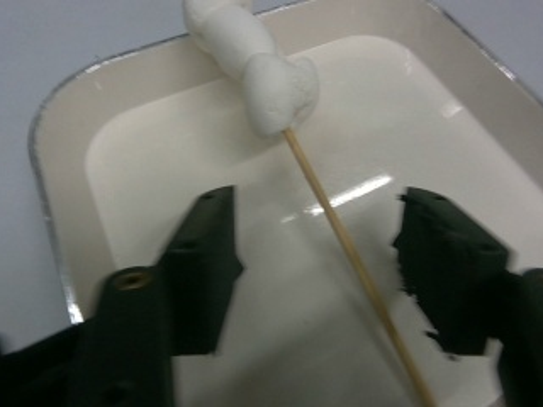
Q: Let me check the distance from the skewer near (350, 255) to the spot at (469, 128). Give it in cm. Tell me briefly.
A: distance from the skewer near (350, 255) to the spot at (469, 128) is roughly 7.2 cm
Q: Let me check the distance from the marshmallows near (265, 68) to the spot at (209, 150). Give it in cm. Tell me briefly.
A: distance from the marshmallows near (265, 68) to the spot at (209, 150) is roughly 3.9 cm
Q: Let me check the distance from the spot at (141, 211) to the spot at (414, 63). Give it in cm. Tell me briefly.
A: distance from the spot at (141, 211) to the spot at (414, 63) is roughly 12.0 cm
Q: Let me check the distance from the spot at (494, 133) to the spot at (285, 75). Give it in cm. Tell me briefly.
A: distance from the spot at (494, 133) to the spot at (285, 75) is roughly 8.1 cm
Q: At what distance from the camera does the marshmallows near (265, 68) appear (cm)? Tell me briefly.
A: From the lens, the marshmallows near (265, 68) is about 10.2 cm away.
